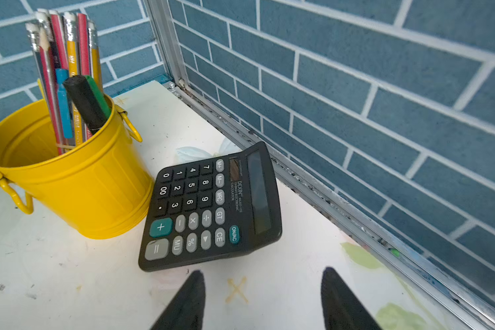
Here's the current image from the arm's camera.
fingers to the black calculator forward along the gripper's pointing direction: 5.0in
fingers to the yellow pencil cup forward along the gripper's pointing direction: 3.8in
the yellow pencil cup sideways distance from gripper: left: 6.0in
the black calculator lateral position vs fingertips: left: 1.9in
